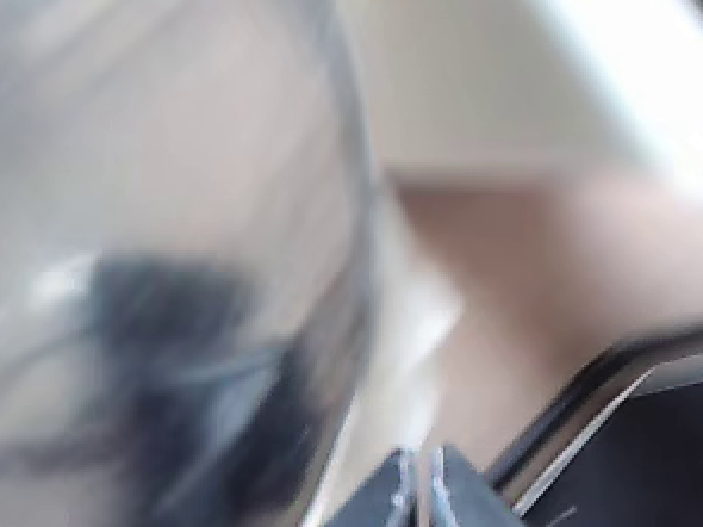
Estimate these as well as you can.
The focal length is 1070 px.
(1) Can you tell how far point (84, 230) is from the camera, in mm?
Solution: 208 millimetres
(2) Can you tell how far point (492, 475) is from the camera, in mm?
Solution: 869 millimetres
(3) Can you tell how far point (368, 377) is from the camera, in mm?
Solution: 236 millimetres
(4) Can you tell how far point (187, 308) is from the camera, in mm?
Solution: 211 millimetres
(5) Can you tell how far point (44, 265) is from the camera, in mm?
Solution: 208 millimetres
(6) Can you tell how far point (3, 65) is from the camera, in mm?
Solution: 207 millimetres
